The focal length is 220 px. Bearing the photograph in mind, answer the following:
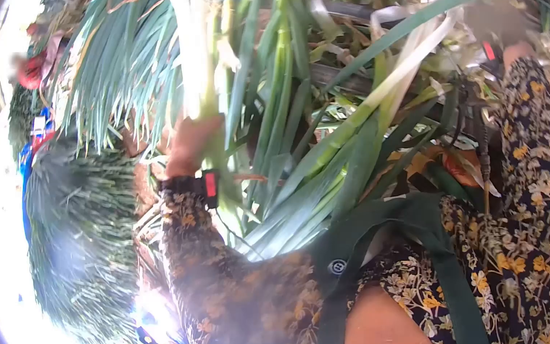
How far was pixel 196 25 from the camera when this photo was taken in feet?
0.997

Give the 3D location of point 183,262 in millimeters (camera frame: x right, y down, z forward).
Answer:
(-147, 140, 309)

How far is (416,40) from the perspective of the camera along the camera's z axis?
0.320 metres

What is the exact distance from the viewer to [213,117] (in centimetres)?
37.5

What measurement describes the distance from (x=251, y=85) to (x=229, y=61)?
9.6 centimetres

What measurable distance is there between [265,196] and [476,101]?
0.465m

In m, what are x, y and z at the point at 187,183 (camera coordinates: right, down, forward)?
(-0.152, 0.021, 0.365)

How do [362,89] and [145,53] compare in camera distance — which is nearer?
[362,89]

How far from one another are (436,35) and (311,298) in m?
0.470

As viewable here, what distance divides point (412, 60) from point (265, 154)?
1.131 feet

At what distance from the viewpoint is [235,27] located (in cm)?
42.2

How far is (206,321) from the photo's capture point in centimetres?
21.8

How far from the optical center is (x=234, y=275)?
304 millimetres

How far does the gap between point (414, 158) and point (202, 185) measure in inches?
19.15

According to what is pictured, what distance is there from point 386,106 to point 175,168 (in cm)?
38.2

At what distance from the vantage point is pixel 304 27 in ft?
1.405

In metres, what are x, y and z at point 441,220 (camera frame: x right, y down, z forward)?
(0.213, 0.066, 0.225)

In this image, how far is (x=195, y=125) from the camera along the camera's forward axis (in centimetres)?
35.9

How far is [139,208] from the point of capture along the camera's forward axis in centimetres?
120.0
